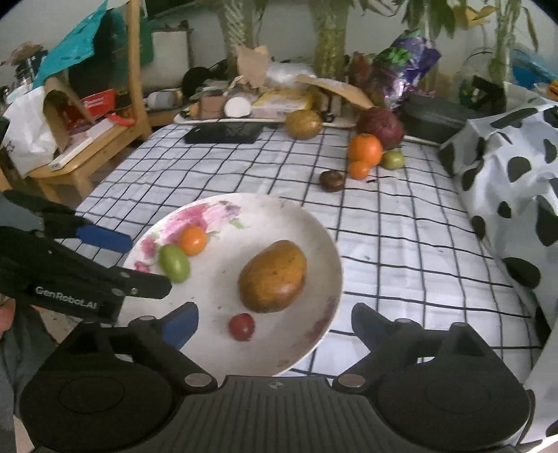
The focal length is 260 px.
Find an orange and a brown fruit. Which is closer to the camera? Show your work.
Orange: pixel (192, 241), depth ~ 24.4 cm
Brown fruit: pixel (272, 280), depth ~ 19.1 cm
Compare the depths: 19.1 < 24.4
Closer to the camera: brown fruit
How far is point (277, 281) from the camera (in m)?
0.19
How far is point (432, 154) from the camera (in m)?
0.38
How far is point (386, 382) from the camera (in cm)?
5.1
